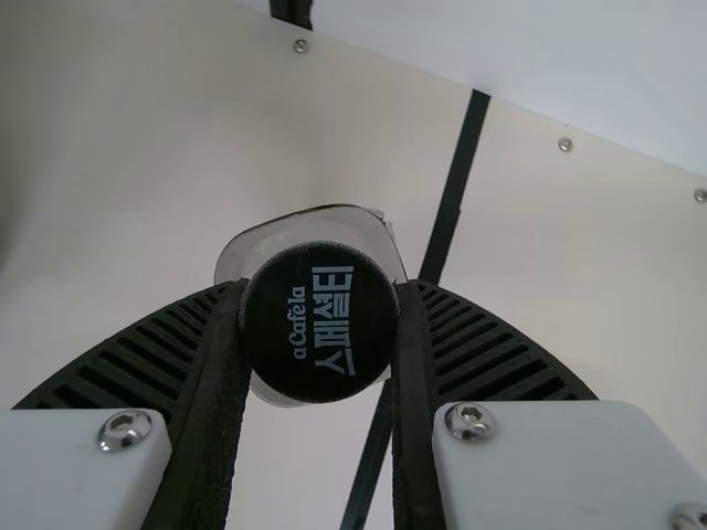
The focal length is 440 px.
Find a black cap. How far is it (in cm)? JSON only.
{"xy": [320, 309], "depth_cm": 9.8}
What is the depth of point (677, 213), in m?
0.399
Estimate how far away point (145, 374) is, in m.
0.081
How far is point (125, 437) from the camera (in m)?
0.061
